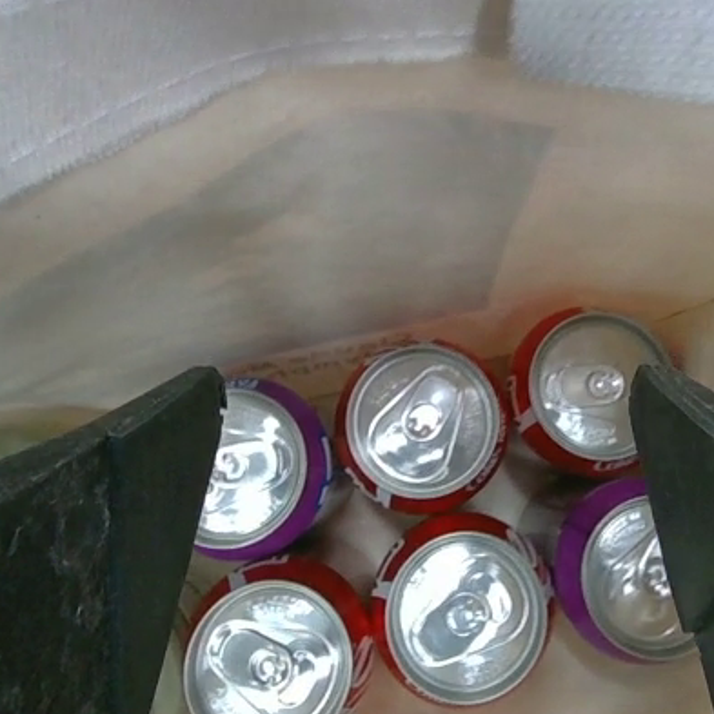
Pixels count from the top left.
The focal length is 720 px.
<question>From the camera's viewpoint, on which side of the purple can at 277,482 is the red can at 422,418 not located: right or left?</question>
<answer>left</answer>
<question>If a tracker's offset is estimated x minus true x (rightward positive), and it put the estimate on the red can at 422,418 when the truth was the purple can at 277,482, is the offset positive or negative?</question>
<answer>positive</answer>
